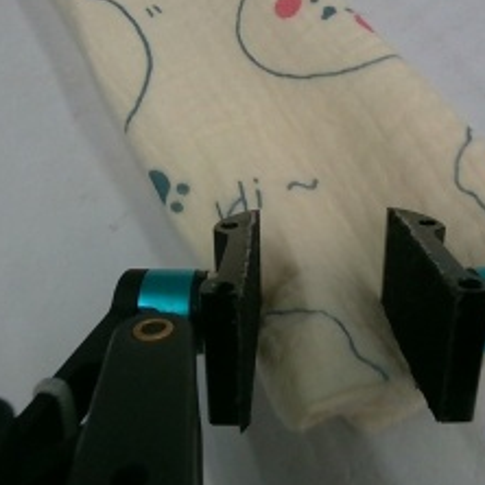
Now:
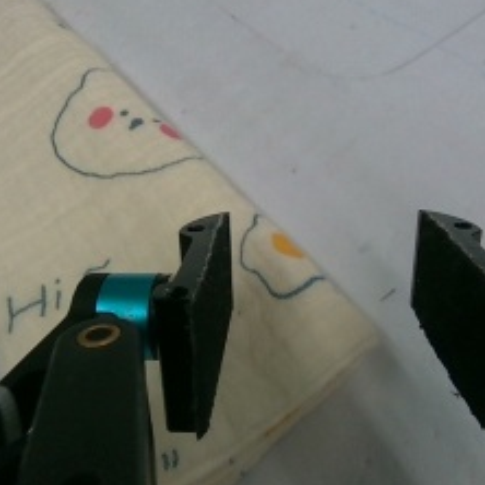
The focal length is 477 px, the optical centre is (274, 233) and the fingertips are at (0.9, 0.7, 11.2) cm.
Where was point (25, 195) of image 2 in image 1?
[212, 89]
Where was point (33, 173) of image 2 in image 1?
[219, 67]
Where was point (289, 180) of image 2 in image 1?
[484, 104]
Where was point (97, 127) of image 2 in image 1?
[285, 17]
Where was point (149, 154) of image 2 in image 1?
[346, 50]
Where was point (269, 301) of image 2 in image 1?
out of view
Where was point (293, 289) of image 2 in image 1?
out of view
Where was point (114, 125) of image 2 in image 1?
[304, 15]
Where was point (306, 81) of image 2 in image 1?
out of view
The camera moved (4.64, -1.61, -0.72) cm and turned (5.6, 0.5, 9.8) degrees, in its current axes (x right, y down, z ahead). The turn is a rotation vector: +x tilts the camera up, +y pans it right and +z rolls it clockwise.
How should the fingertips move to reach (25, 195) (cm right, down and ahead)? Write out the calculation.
Same point in image 1: (212, 89)
Lens distortion: small
Corrected for the turn = (212, 89) rotated by (-5.6, -0.5, -9.8) degrees = (190, 151)
Disparity in x = 190 - 25 = 165 px
Pixels from centre = 190 - 274 = -84 px
Depth = (focal length * move right - pixels from centre * move ahead) / disparity = (477 * 4.64 - (-84) * (-0.72)) / 165 = (2213.28 - 60.48) / 165 = 2152.8 / 165 = 13.0 cm
Right of the camera = (x - centre x) * depth / focal length = (25 - 274) * 13.0 / 477 = -6.8 cm
Down from the camera = (y - centre y) * depth / focal length = (195 - 233) * 13.0 / 477 = -1.0 cm
From the fingertips = (right, down, depth) - fingertips = (-6.8, -1.0, 13.0) - (0.9, 0.7, 11.2) = (-7.7, -1.7, 1.8) cm
Between the fingers? no
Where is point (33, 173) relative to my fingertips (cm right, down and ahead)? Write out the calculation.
Same point in image 1: (219, 67)
Lens distortion: small
Corrected for the turn = (219, 67) rotated by (-5.6, -0.5, -9.8) degrees = (194, 129)
Disparity in x = 194 - 33 = 161 px
Pixels from centre = 194 - 274 = -80 px
Depth = (focal length * move right - pixels from centre * move ahead) / disparity = (477 * 4.64 - (-80) * (-0.72)) / 161 = (2213.28 - 57.6) / 161 = 2155.68 / 161 = 13.4 cm
Right of the camera = (x - centre x) * depth / focal length = (33 - 274) * 13.4 / 477 = -6.8 cm
Down from the camera = (y - centre y) * depth / focal length = (173 - 233) * 13.4 / 477 = -1.7 cm
From the fingertips = (right, down, depth) - fingertips = (-6.8, -1.7, 13.4) - (0.9, 0.7, 11.2) = (-7.7, -2.4, 2.2) cm
Between the fingers? no
